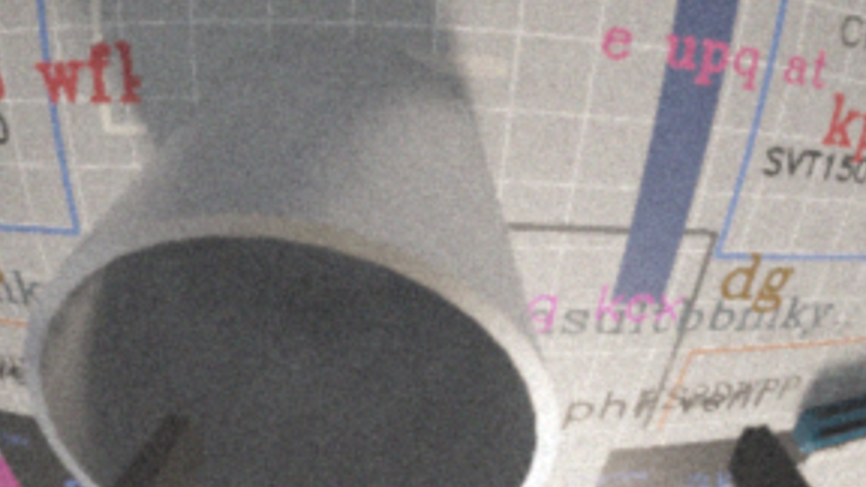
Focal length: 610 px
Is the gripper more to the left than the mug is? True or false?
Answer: false
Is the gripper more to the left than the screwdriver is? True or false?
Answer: true
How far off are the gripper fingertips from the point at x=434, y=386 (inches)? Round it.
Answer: Roughly 2 in.
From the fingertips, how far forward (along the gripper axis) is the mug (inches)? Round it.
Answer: The mug: 3 in.
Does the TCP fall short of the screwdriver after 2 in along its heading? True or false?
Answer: true
